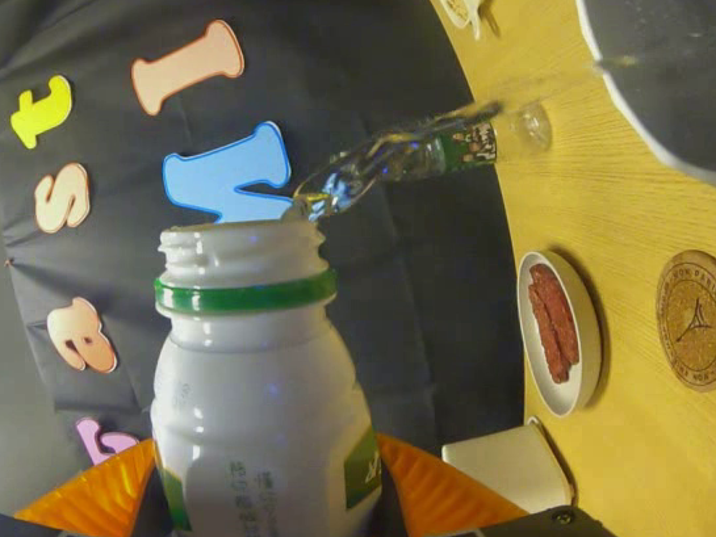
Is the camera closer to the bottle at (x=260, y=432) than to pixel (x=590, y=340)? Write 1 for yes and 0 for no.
1

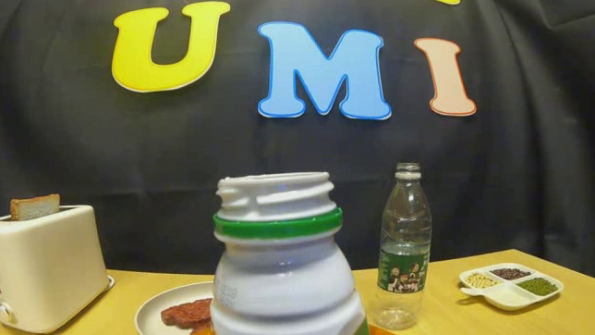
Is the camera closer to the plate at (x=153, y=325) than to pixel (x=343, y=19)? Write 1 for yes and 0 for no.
1

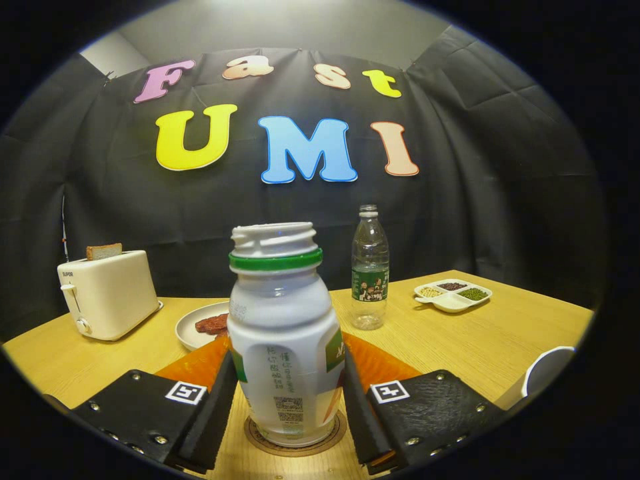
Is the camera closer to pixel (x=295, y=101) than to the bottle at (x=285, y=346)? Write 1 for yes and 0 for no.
0

